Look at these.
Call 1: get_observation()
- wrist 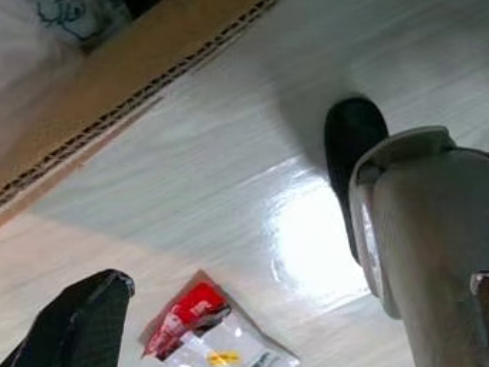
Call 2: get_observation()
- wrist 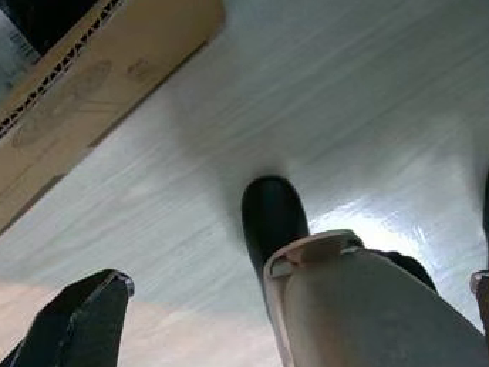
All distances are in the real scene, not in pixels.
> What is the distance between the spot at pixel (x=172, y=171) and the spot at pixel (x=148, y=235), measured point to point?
2.9 inches
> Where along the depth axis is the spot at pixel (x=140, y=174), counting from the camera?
24.5 inches
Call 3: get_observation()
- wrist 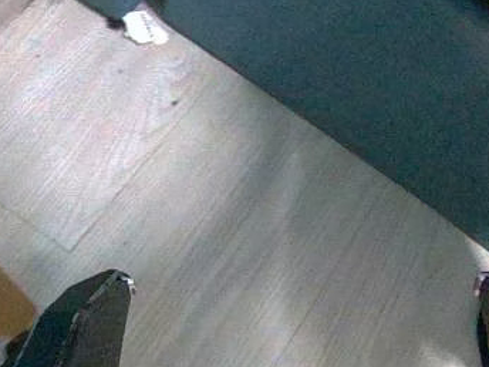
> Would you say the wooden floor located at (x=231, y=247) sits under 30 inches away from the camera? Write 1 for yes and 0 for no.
1
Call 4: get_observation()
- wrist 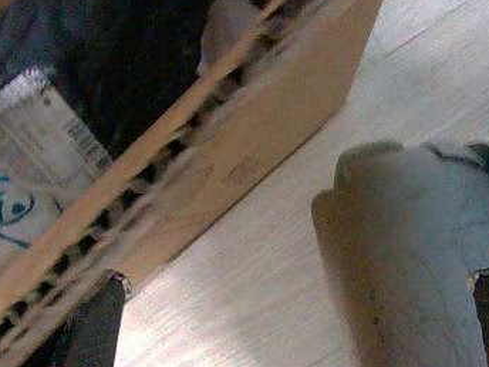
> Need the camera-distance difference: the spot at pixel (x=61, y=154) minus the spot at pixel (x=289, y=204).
-4.8 inches
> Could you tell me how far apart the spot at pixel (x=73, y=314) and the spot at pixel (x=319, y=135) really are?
15.3 inches
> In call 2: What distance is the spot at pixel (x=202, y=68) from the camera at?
24.1 inches
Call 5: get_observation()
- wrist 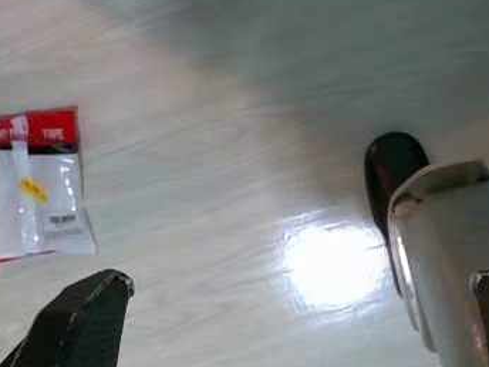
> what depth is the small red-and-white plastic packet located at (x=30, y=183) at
25.6 inches
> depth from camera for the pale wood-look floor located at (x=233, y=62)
24.3 inches
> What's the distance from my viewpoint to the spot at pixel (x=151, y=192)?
25.3 inches
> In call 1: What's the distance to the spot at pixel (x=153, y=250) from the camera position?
25.1 inches
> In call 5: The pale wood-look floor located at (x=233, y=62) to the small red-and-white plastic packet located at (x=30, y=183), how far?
10.2 inches
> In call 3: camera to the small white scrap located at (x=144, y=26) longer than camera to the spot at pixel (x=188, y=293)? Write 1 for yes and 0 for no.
1
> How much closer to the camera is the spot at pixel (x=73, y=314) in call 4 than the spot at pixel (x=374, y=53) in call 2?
21.0 inches
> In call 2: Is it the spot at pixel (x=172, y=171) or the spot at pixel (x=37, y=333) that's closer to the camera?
The spot at pixel (x=37, y=333)
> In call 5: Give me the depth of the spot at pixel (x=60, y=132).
25.0 inches
